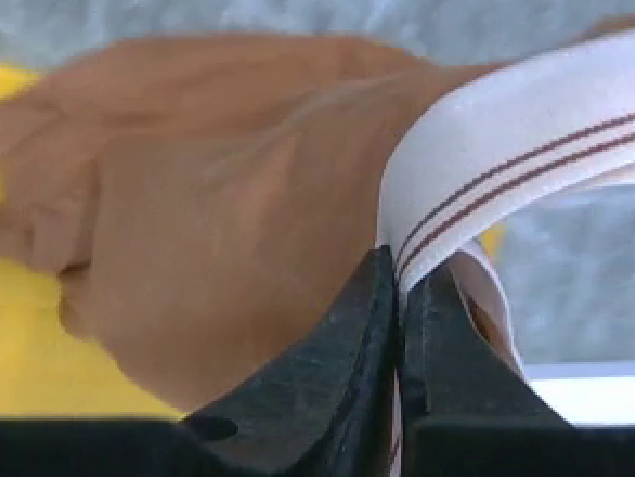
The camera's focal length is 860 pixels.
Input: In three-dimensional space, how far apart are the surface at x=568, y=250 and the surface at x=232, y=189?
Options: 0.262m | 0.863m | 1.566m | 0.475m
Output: 0.262m
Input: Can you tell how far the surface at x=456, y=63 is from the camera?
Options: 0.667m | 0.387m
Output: 0.387m
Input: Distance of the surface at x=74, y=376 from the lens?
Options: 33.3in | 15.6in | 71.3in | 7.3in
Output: 15.6in
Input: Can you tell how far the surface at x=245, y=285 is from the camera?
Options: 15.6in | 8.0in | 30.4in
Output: 8.0in
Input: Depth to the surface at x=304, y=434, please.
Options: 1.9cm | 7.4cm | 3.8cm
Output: 7.4cm
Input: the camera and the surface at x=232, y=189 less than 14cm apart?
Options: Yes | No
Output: No
